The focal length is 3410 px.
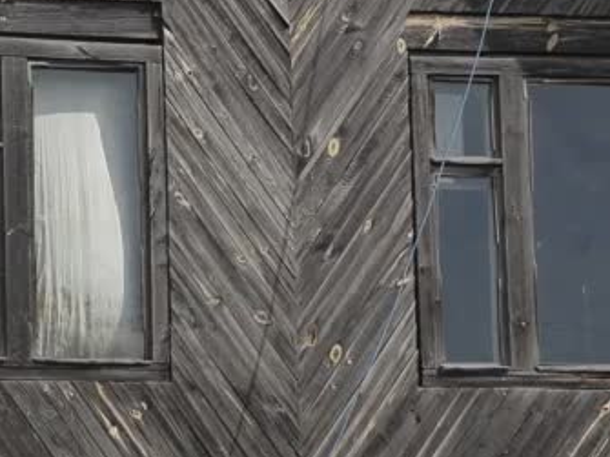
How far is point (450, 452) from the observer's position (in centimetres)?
1805

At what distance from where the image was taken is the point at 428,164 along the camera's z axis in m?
18.3

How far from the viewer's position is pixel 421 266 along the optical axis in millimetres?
18178

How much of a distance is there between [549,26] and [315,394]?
2501 mm

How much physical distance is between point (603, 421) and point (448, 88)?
1981mm

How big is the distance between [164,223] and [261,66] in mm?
1009

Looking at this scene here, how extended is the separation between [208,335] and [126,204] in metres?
0.81

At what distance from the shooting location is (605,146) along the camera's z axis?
1872 centimetres

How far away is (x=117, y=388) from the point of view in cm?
1741

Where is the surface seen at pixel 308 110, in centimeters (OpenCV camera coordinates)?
(2, -63, 1809)

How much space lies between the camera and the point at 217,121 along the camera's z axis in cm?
1790

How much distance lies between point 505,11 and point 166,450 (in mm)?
3151

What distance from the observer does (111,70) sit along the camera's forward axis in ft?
58.6

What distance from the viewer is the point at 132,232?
17763mm

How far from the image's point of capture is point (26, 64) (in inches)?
695

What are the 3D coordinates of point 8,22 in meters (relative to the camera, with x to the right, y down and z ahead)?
(-1.53, -1.06, 17.58)

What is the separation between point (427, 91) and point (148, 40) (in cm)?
158

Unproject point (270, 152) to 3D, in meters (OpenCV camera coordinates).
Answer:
(-0.18, -0.40, 17.97)
